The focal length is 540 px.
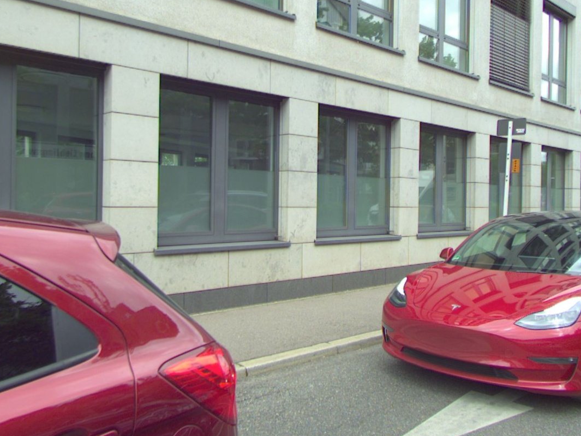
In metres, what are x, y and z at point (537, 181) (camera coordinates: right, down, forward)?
(5.88, -0.85, 13.38)

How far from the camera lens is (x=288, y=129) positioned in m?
7.68

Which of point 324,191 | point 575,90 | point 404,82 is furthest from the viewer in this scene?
point 575,90

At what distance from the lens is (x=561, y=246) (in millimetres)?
6991

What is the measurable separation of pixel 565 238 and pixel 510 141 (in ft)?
15.1

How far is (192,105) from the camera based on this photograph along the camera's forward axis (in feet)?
31.8

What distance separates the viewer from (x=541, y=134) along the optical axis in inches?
530

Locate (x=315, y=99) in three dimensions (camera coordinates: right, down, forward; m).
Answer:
(0.36, -1.69, 7.98)

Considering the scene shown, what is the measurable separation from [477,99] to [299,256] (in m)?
5.88

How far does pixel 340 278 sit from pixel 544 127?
8091 mm

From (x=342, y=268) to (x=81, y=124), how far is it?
4.46 meters

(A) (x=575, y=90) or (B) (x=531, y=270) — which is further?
(A) (x=575, y=90)

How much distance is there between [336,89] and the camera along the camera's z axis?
27.0 ft

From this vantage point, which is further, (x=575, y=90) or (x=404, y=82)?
(x=575, y=90)

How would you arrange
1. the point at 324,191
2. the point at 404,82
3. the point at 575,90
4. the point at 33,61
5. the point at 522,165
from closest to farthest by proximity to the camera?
the point at 33,61, the point at 324,191, the point at 404,82, the point at 522,165, the point at 575,90

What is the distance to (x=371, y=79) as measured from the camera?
8799 millimetres

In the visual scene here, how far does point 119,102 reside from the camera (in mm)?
5772

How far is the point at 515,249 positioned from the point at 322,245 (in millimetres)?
2655

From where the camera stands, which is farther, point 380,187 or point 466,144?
point 466,144

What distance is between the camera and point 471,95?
439 inches

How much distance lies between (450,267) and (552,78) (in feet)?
36.6

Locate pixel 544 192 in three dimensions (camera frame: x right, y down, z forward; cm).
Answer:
(616, -60, 1366)

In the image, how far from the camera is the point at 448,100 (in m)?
10.5
